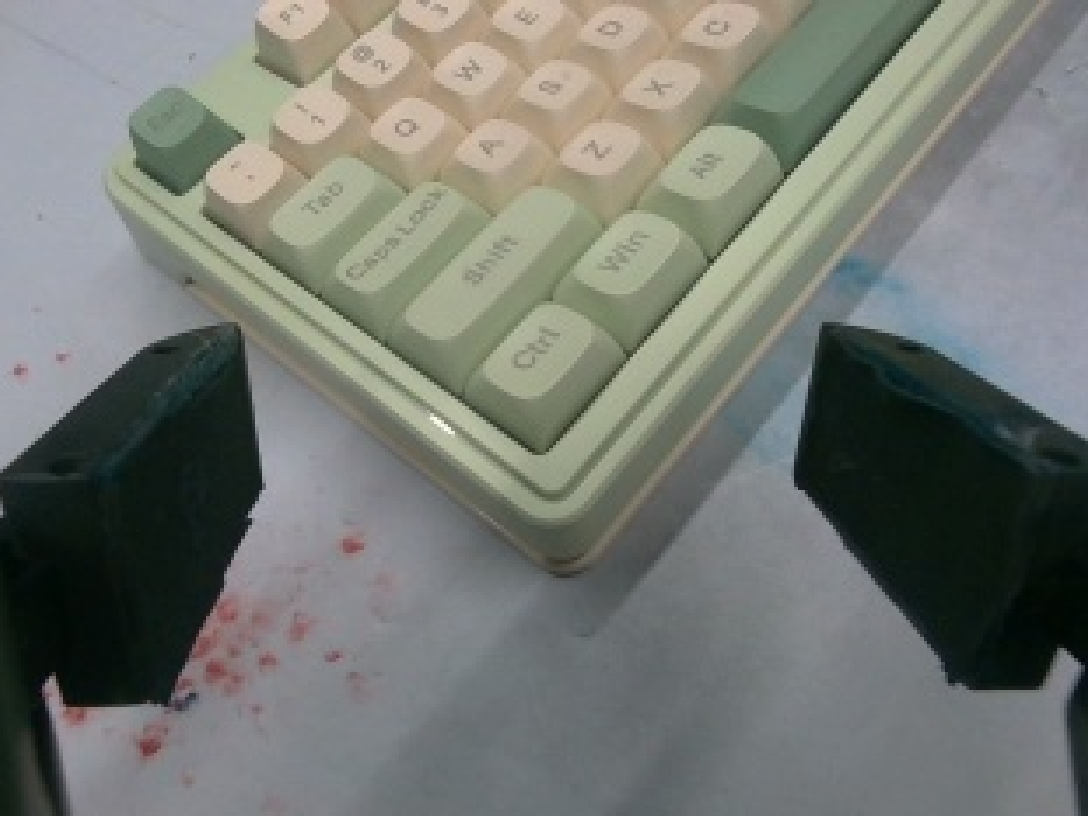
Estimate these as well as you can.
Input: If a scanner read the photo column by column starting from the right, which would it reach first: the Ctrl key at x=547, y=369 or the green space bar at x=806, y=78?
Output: the green space bar
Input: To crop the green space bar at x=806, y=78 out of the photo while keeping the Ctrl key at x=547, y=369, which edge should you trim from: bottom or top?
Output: top
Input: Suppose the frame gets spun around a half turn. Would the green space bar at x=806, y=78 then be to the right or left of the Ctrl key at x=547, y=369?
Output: left
